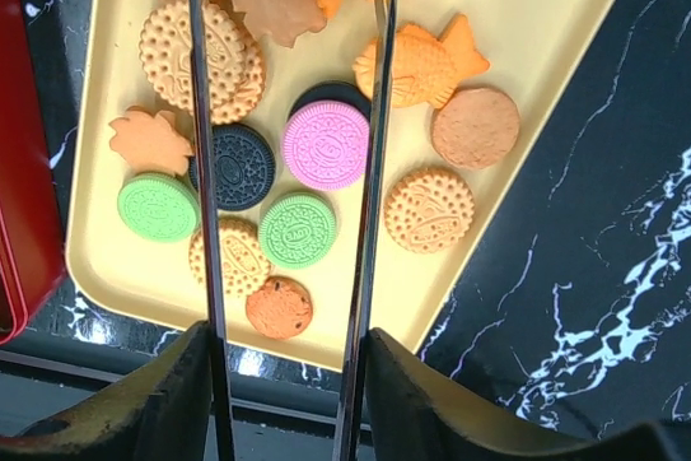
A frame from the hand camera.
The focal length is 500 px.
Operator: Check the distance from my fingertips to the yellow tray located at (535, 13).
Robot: roughly 7.7 in
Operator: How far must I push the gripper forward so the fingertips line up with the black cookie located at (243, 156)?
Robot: roughly 5.0 in
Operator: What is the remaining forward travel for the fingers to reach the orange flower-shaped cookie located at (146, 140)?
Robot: roughly 5.0 in
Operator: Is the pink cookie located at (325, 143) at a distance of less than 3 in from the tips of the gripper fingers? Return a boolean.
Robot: false
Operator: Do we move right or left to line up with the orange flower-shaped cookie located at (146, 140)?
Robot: left
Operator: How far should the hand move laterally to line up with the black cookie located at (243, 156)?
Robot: left: 0.9 in
